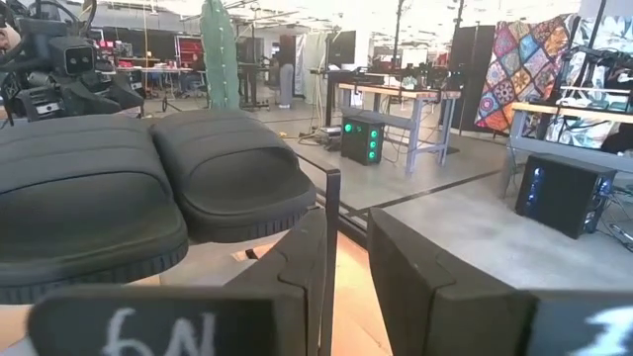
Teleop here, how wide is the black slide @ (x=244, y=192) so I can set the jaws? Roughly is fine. approximately 0.08 m
